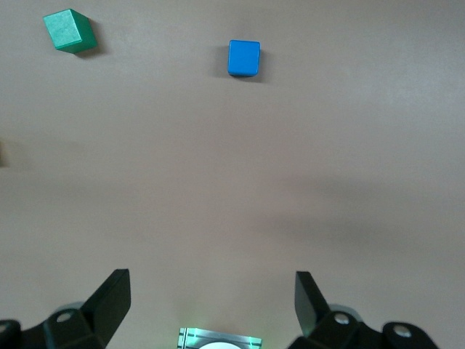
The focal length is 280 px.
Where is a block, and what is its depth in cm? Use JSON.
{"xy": [68, 27], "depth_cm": 44.2}
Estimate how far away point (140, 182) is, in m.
0.562
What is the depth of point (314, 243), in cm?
59.2
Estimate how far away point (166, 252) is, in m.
0.605
